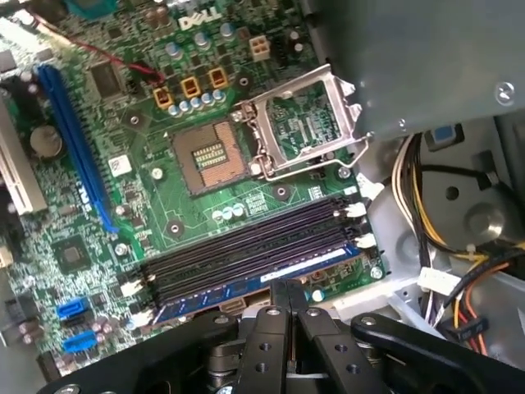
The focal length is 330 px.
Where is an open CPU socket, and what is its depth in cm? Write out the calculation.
Location: (215, 157)
Endpoints: (198, 126), (219, 186)
Apparent span = sqrt((219 - 198)^2 + (186 - 126)^2) = 64 px
Real span ≈ 4.0 cm
Distance from the camera = focal length * real span / apparent span = 330 * 4.0 / 64 = 20.6 cm
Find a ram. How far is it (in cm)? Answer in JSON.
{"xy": [246, 287], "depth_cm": 19.2}
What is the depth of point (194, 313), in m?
0.192
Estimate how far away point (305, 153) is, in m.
0.198
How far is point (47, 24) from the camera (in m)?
0.201
